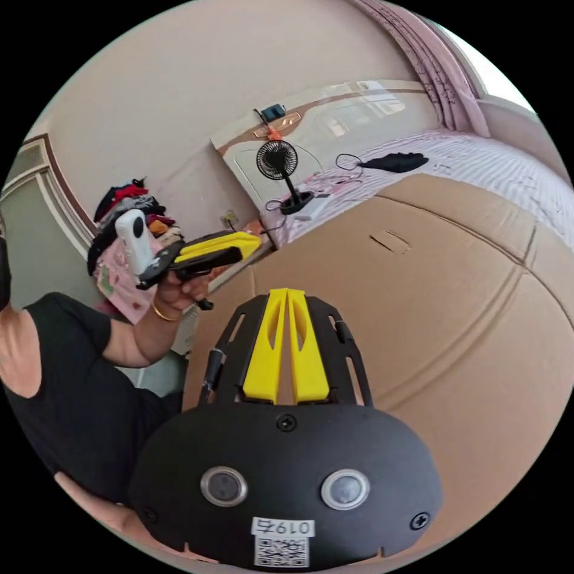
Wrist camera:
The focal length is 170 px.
> So which is further, the surface at (289,170) or the surface at (226,438)?
the surface at (289,170)
> Quick sanity check: the surface at (354,207) more than 90 cm out from the camera?
nope
> What's the distance from my viewpoint to the surface at (316,217)?
67.5 cm
> Which is at a greater distance from the camera, the surface at (301,155) or the surface at (376,258)?
the surface at (301,155)
> camera to the surface at (417,237) distance pls
32.6 cm
> How far are the surface at (316,217) and the surface at (417,237) from each other?
43.1 cm
